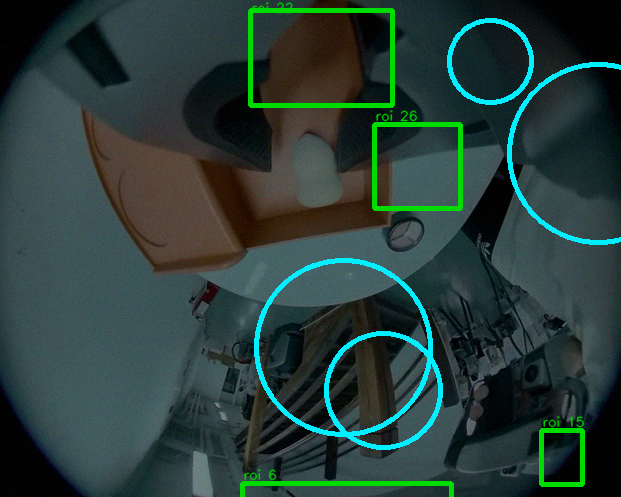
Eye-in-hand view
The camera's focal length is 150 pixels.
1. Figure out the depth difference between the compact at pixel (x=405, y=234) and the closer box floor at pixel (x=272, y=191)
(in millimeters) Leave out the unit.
23
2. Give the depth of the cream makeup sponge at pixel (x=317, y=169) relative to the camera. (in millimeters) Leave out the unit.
107
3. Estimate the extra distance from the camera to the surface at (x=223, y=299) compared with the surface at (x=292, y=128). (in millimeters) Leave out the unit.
1788
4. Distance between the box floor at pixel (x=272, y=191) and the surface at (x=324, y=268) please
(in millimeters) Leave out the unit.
129
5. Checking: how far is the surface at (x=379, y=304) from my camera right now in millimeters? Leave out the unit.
1498
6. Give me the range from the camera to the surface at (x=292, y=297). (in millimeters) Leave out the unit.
262
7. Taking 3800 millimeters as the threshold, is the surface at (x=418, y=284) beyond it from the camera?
No.
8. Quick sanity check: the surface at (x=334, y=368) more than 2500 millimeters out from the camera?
No.
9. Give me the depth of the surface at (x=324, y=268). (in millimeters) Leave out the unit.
216
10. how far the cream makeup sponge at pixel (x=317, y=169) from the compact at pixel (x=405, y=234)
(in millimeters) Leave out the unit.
128
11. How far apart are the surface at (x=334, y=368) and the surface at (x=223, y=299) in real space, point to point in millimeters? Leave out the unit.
1714
